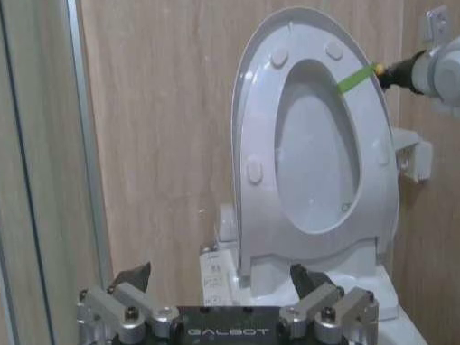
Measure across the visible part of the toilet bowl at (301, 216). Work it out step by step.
True span ≈ 47.1 cm
Opposite edges: (216, 237), (397, 193)
Span in the image = √((397 − 216)² + (237 − 193)²) = 186 px
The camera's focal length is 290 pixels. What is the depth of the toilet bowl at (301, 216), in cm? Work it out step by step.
Distance from the camera = focal length × true span / span in the image = 290 × 47.1 / 186 = 73.4 cm
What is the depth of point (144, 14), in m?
0.933
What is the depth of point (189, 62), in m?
0.970
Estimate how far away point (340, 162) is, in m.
0.742
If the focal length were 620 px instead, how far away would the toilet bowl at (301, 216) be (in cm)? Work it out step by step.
Distance from the camera = focal length × true span / span in the image = 620 × 47.1 / 186 = 157.0 cm
